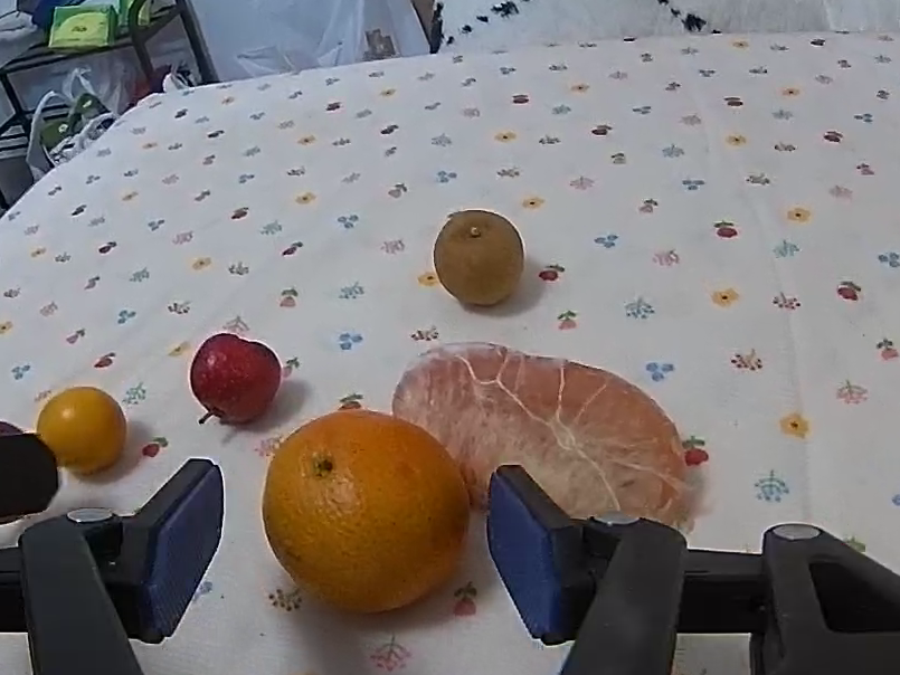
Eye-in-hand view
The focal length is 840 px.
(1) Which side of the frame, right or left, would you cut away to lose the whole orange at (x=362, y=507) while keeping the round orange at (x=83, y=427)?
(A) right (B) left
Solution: A
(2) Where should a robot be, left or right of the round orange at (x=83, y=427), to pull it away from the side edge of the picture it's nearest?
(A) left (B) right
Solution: B
